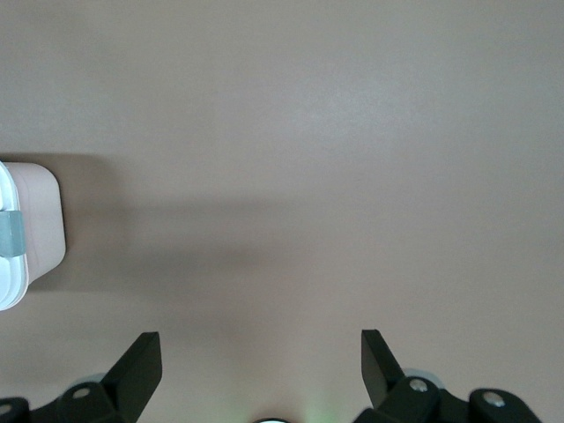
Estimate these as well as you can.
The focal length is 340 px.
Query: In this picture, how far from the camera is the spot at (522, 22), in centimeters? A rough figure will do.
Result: 55 cm.
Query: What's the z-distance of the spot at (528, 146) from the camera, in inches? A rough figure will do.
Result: 23 in.
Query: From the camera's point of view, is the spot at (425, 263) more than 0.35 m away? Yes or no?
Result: Yes.
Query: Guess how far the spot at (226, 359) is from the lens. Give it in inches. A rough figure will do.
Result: 26 in.
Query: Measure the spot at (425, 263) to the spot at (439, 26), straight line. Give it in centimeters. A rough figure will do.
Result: 40 cm.
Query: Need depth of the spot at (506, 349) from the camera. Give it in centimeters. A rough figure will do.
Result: 65 cm.
